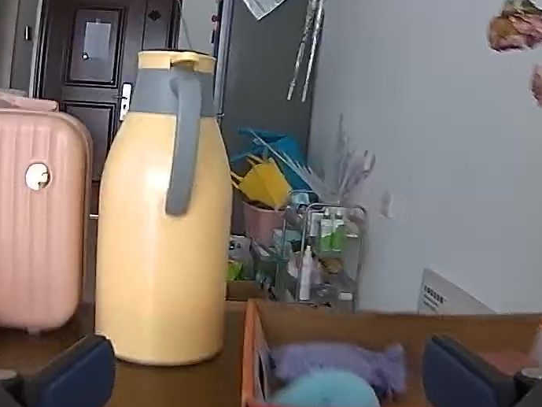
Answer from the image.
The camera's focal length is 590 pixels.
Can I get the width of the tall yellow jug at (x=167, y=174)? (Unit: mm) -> The tall yellow jug at (x=167, y=174) measures 130 millimetres across.
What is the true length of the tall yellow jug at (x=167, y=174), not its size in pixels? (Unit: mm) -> The longest visible dimension of the tall yellow jug at (x=167, y=174) is 308 millimetres.
